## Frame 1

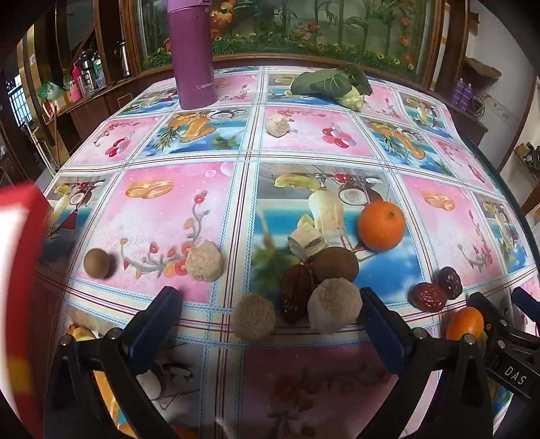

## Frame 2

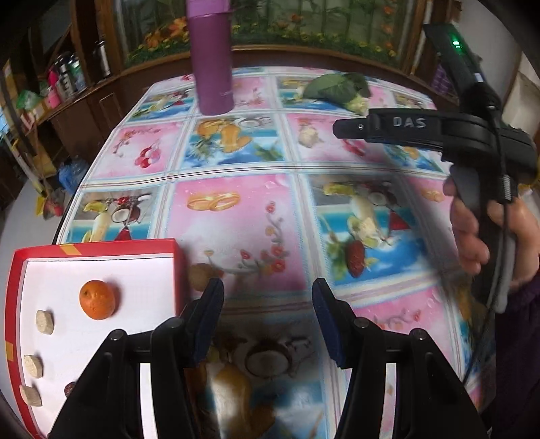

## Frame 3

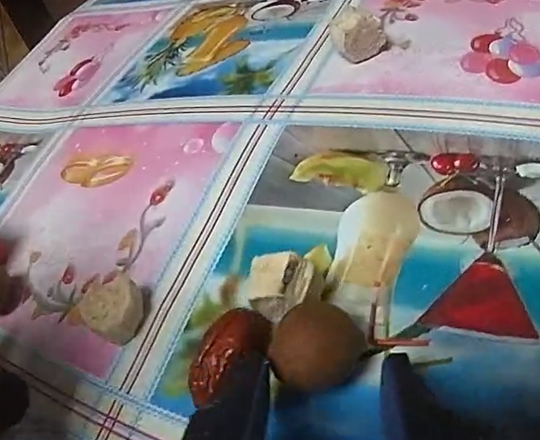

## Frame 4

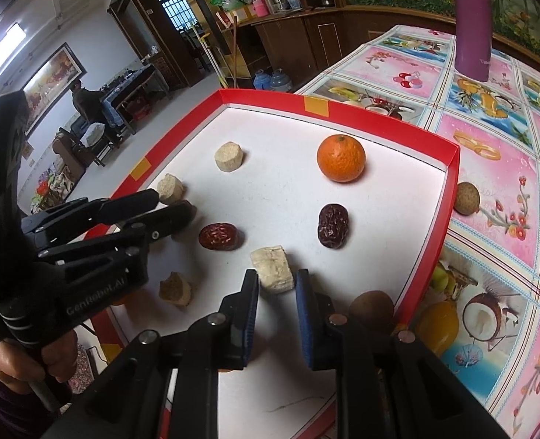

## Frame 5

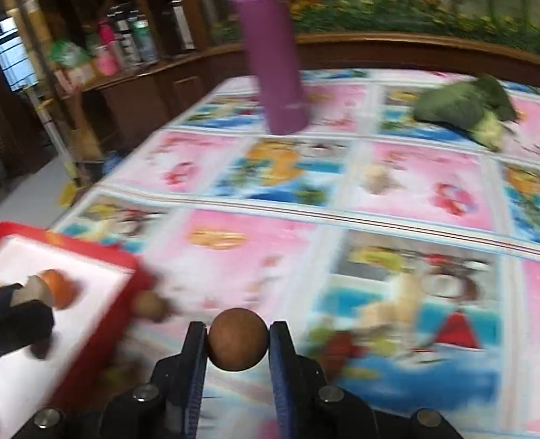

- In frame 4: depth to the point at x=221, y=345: 0.070 m
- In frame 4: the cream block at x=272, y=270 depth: 0.120 m
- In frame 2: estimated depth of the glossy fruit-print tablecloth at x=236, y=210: 0.197 m
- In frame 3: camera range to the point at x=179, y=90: 0.262 m
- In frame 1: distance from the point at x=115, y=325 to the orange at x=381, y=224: 0.179 m
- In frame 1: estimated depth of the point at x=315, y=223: 0.143 m
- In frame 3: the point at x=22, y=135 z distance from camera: 0.305 m
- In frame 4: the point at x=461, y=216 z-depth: 0.116 m
